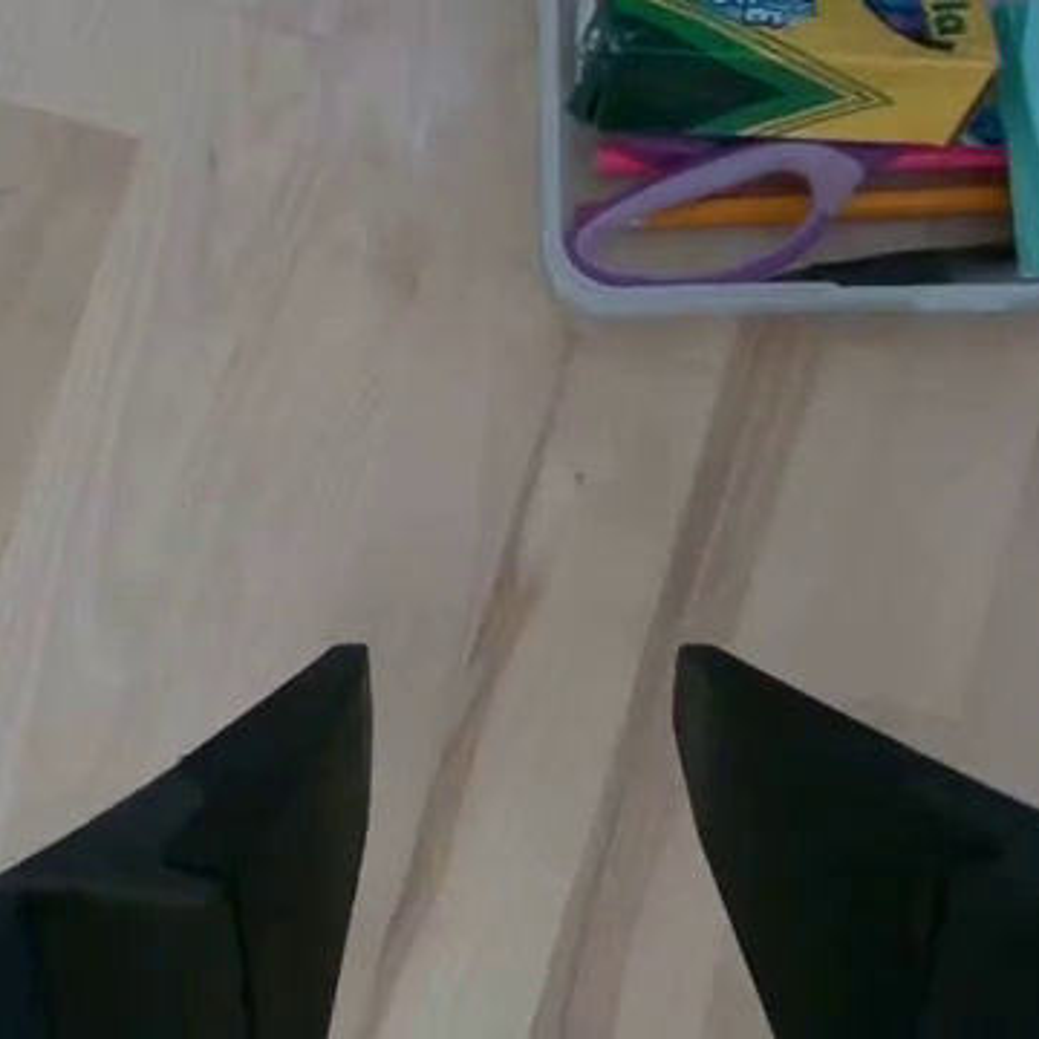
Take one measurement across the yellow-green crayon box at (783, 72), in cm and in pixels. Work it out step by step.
Actual size ~ 10.2 cm
Edge pixels: (584, 72), (994, 72)
Size in pixels = 994 - 584 = 410 px
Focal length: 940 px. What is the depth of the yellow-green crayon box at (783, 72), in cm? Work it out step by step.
Depth = focal length * actual size / size in pixels = 940 * 10.2 / 410 = 23.4 cm
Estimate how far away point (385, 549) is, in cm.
27.1
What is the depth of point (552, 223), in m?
0.247
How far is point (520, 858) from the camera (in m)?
0.266
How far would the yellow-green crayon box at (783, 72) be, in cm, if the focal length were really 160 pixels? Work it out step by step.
Depth = focal length * actual size / size in pixels = 160 * 10.2 / 410 = 4.0 cm
